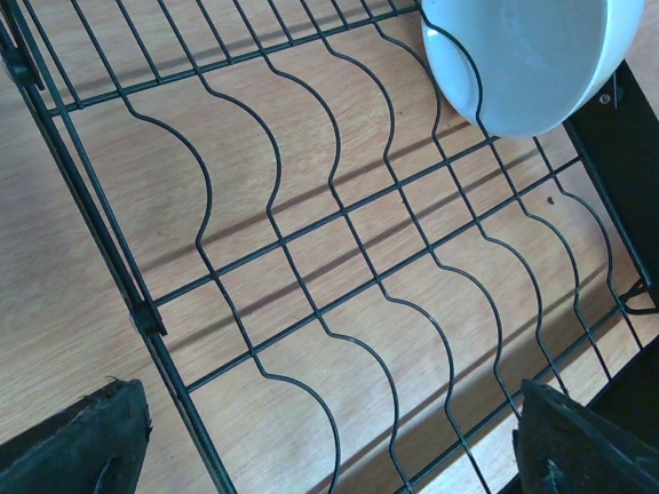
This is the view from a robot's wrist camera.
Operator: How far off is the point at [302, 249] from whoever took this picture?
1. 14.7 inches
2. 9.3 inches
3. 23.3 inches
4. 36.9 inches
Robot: 2. 9.3 inches
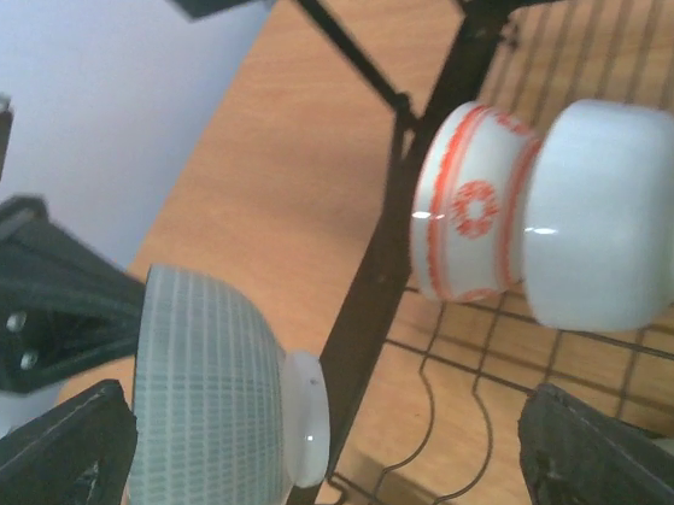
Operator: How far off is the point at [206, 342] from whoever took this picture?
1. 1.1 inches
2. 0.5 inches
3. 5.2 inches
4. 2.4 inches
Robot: 3. 5.2 inches
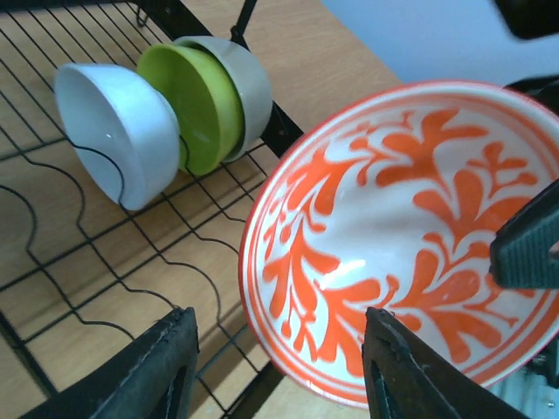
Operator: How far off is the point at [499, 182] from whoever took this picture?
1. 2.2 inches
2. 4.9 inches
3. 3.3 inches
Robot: 2. 4.9 inches
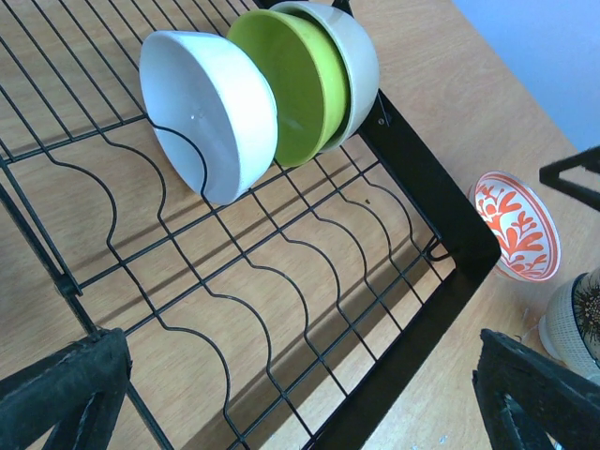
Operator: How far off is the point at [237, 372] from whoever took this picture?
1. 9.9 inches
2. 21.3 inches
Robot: 1. 9.9 inches
